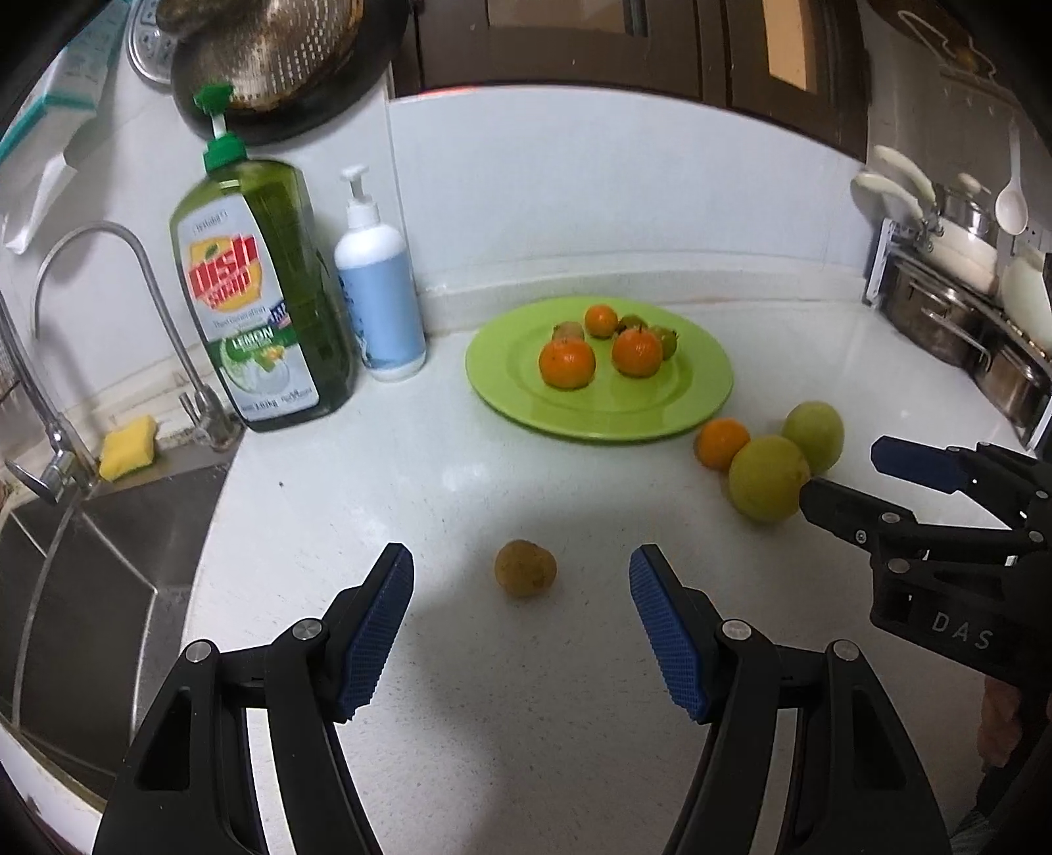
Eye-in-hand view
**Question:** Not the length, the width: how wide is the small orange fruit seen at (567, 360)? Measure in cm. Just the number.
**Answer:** 4.2

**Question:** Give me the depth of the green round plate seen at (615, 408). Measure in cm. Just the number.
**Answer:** 28.8

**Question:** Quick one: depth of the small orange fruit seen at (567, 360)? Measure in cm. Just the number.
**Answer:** 29.0

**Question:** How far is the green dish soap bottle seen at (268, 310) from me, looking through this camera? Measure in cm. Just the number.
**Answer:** 23.6

